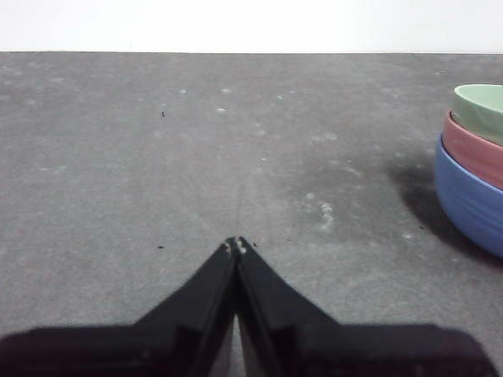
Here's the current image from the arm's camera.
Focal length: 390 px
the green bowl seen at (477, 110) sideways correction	Right: 0.16 metres
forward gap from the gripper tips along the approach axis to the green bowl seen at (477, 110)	0.14 metres
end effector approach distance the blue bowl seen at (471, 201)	0.13 metres
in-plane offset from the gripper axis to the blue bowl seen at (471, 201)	Right: 0.16 metres, down: 0.04 metres
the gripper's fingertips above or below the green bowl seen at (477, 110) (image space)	Below
